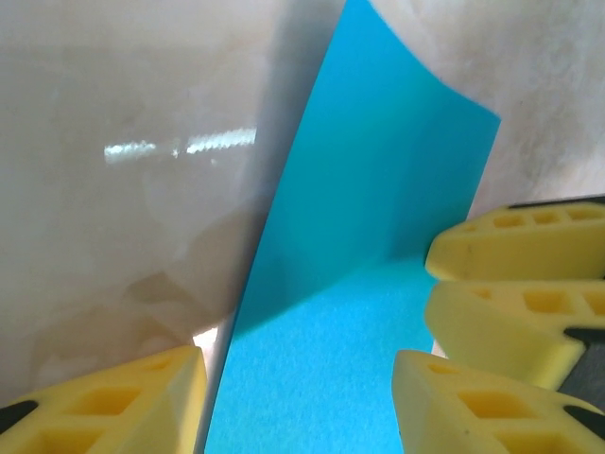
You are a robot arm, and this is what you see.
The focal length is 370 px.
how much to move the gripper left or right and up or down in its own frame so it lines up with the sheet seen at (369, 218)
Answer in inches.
The gripper should go 0.9 in to the right and 0.9 in up.

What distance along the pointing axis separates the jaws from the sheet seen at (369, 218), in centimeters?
I'd say 3.8 cm.

